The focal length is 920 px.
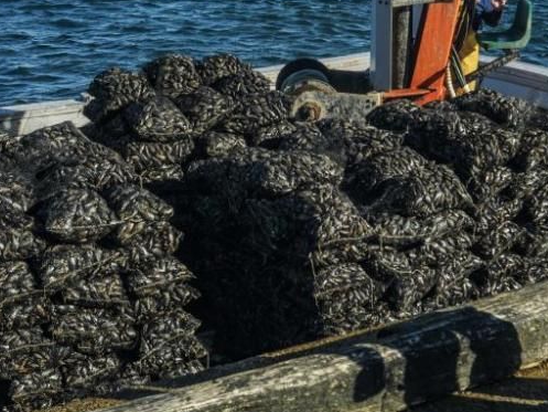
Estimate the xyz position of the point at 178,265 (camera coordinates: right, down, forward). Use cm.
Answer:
(-53, 33, 522)

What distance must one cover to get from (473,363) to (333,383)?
2.37 feet

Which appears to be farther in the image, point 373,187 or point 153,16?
point 153,16

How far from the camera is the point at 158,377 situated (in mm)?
5195

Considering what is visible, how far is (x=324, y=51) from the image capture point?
82.1 ft

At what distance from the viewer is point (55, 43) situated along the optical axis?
25.6 metres

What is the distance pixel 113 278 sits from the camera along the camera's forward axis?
507 centimetres

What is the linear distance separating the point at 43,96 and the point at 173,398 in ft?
50.4

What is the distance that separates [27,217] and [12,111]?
4351 mm

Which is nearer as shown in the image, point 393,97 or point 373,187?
point 373,187

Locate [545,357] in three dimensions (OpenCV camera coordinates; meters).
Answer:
(1.32, 0.74, 4.38)

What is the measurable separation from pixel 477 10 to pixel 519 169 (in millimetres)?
3845

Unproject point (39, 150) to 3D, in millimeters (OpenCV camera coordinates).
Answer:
(-1451, -346, 5894)

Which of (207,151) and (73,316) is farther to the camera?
(207,151)

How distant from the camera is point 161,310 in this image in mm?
5234

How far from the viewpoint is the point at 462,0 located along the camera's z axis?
8704mm

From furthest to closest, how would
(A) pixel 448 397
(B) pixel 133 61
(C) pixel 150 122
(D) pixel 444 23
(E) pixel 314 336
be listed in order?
(B) pixel 133 61 → (D) pixel 444 23 → (C) pixel 150 122 → (E) pixel 314 336 → (A) pixel 448 397

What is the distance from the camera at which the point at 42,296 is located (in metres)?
4.90

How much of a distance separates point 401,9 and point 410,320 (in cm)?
475

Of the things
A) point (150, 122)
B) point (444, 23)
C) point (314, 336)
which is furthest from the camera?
point (444, 23)

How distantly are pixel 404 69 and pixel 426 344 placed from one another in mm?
5065

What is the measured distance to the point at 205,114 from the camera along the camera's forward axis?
249 inches

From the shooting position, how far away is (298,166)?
201 inches
